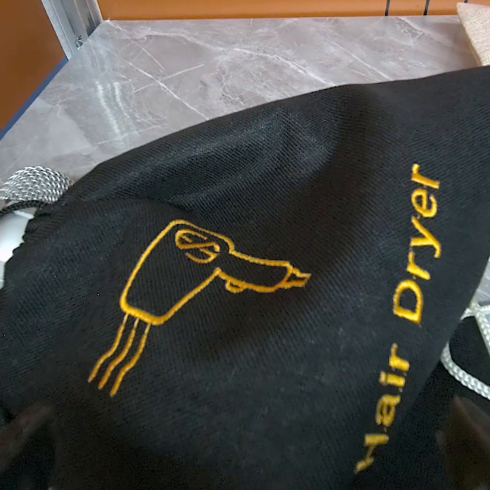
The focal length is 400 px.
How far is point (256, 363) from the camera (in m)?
0.108
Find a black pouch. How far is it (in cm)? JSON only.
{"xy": [230, 302], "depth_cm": 12.2}
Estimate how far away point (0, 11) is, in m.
0.364
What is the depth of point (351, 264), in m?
0.118
